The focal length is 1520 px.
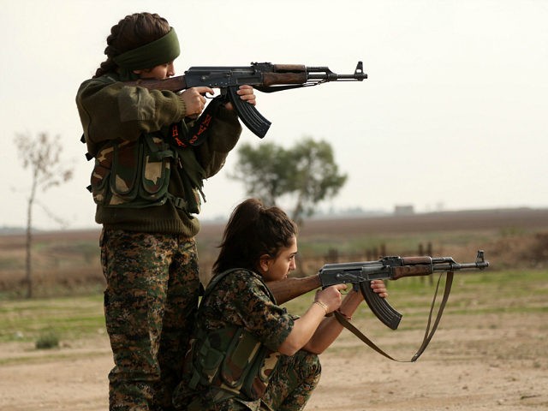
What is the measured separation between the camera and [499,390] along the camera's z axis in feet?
42.4

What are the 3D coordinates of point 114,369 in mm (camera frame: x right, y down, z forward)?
(-805, 826, 7670)

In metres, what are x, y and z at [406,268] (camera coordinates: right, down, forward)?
(0.76, 0.36, 8.76)

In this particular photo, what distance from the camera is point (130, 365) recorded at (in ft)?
24.7

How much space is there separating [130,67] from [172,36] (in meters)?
0.27

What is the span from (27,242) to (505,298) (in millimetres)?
29483

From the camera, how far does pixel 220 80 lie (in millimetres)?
7946

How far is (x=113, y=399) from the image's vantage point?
7.53 m

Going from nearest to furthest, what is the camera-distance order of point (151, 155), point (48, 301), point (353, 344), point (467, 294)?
point (151, 155), point (353, 344), point (467, 294), point (48, 301)

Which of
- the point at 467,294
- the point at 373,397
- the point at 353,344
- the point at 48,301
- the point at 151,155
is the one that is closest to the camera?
the point at 151,155

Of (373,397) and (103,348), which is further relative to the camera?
(103,348)

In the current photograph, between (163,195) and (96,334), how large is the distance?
1786 centimetres

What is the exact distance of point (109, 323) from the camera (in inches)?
302

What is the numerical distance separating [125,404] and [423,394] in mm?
5959

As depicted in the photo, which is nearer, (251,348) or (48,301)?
(251,348)

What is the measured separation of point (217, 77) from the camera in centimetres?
793

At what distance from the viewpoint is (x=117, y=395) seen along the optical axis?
7.52 metres

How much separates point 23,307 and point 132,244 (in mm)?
33722

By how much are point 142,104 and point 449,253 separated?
5436 centimetres

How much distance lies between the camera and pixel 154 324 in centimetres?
757

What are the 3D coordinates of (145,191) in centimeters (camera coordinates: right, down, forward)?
(-63, -7, 746)

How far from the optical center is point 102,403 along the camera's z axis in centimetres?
1342

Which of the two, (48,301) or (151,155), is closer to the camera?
(151,155)
